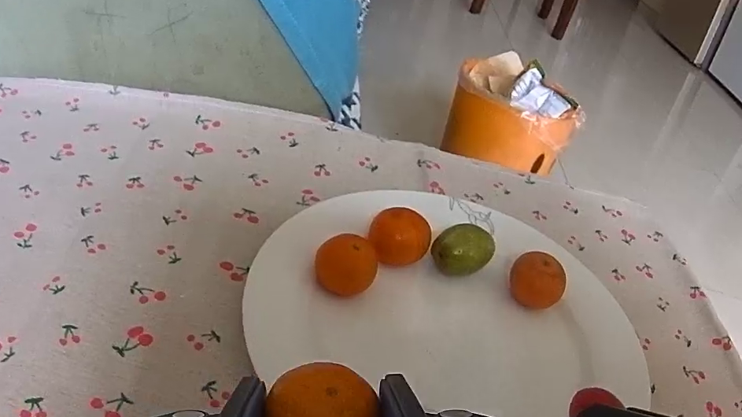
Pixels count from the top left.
**Question:** 1cm wide hole, the green fruit seen at [464, 249] pass or not
A: Yes
B: No
**Answer:** B: No

**Question:** i need the depth for the orange waste bin
A: 79.2cm
B: 143.4cm
**Answer:** A: 79.2cm

**Question:** Please give distance of the green fruit seen at [464, 249] from the white plate seen at [459, 341].
A: 5.1cm
B: 19.3cm
C: 37.4cm
D: 9.9cm
**Answer:** A: 5.1cm

**Question:** Give the depth of the white plate relative to the camera.
A: 9.3cm
B: 19.3cm
C: 13.4cm
D: 27.8cm
**Answer:** D: 27.8cm

